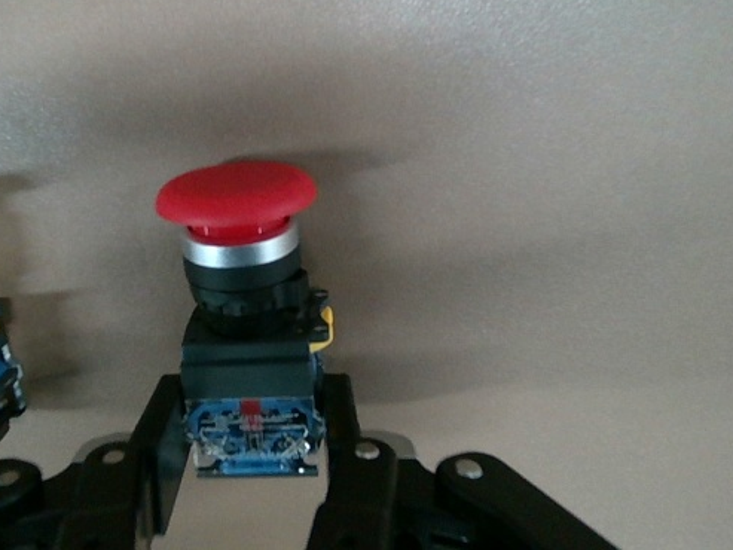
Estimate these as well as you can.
Bucketing x into two bins where bin 0 is the right half, which does the red button seen at (x=240, y=201) fall in, column 1 or column 0? Answer: column 1
I want a half-size crop that excludes the red button seen at (x=240, y=201). Which half do I discard, left or right? Answer: left
